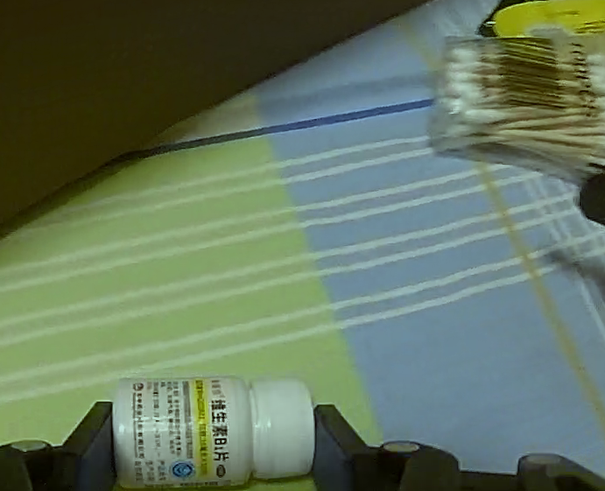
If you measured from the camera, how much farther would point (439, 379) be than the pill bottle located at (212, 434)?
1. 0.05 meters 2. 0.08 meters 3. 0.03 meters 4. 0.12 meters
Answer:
1
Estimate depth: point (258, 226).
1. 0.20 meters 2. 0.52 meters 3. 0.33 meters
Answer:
1
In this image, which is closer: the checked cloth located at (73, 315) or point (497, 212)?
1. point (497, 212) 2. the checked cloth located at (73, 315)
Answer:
2
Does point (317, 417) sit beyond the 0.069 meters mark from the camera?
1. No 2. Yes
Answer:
2
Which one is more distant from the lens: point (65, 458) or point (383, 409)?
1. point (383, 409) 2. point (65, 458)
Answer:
1
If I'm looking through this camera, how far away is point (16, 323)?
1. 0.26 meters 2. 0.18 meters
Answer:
2
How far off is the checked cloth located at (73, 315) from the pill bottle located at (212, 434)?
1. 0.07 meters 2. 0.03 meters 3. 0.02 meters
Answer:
1
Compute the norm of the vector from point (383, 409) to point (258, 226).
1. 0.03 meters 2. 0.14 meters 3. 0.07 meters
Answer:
3
